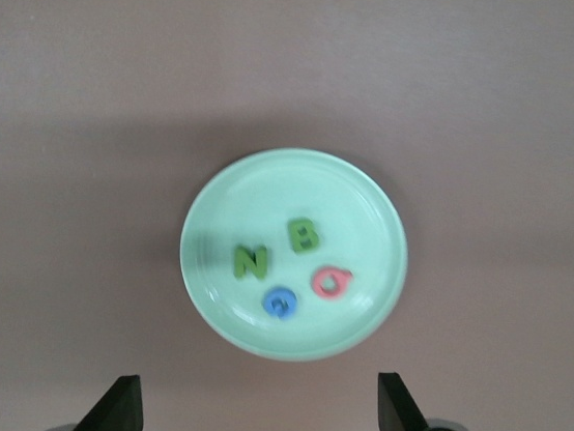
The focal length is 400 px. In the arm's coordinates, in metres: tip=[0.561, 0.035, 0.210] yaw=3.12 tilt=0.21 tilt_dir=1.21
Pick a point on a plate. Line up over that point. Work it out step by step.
Plate: at (367, 295)
Spot straight below the gripper: (287, 229)
Offset right in the picture ≈ 0.074 m
Offset up in the picture ≈ -0.063 m
Picture right, in the arm's axes = (cos(yaw), sin(yaw)) = (cos(3.12), sin(3.12)) = (-1.000, 0.022)
Picture up, in the arm's axes = (-sin(yaw), cos(yaw)) = (-0.022, -1.000)
Move = offset right * picture right + offset up * picture up = 0.074 * (-1.000, 0.022) + (-0.063) * (-0.022, -1.000) = (-0.073, 0.065) m
Goal = tip + move = (0.561, 0.035) + (-0.073, 0.065) = (0.488, 0.100) m
Length of the move = sqrt((-0.073)^2 + 0.065^2) = 0.098 m
Lined up before moving (within 0.02 m)? 0.098 >= 0.02, so no
